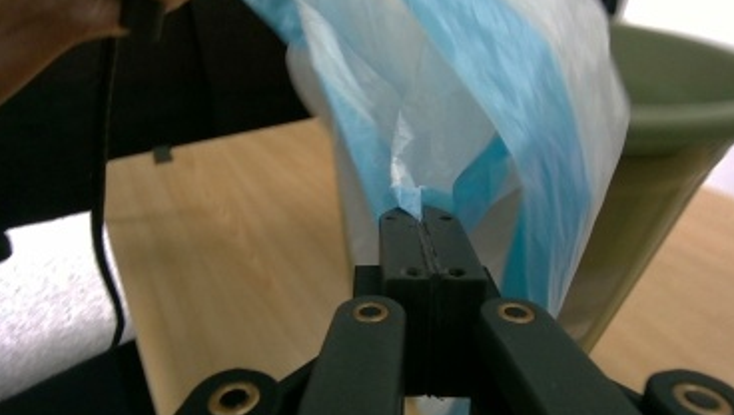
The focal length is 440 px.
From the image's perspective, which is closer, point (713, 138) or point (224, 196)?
point (713, 138)

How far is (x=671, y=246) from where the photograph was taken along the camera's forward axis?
0.400 meters

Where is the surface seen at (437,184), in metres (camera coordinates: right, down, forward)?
(0.020, -0.006, 0.123)

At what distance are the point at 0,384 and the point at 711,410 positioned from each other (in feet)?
4.263

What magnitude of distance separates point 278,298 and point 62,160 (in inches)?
40.68

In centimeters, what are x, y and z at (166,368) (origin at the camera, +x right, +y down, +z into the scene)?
(-12.9, 10.4, 28.0)

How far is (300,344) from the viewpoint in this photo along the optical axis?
29.8cm

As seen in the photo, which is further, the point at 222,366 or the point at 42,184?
the point at 42,184

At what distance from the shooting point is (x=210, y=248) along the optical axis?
387 millimetres

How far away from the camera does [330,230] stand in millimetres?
410

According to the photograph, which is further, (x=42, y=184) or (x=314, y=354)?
(x=42, y=184)

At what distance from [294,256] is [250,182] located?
0.477 feet

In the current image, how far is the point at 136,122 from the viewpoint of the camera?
1.162 metres

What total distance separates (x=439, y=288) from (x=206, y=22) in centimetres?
124.9

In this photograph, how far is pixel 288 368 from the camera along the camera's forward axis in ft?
0.925

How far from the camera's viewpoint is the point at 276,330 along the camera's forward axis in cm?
30.9

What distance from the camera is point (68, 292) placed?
3.884 feet

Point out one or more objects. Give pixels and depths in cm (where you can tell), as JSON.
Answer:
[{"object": "bin", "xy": [685, 88], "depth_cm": 23.1}, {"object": "film", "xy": [475, 106]}]
